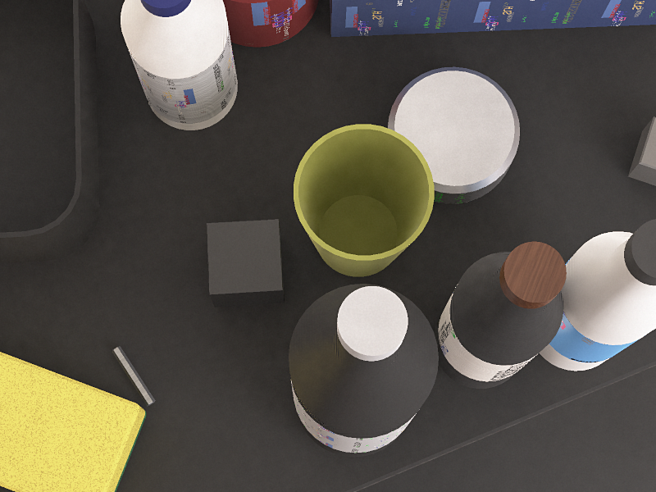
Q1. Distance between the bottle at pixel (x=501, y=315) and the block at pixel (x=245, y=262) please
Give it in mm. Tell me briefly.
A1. 201 millimetres

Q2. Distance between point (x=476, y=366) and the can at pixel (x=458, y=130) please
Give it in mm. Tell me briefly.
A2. 167 millimetres

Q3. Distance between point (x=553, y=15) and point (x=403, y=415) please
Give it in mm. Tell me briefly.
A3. 345 millimetres

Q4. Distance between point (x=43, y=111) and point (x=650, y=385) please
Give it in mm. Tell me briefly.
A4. 1069 millimetres

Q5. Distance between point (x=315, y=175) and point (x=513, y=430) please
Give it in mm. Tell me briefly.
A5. 985 millimetres

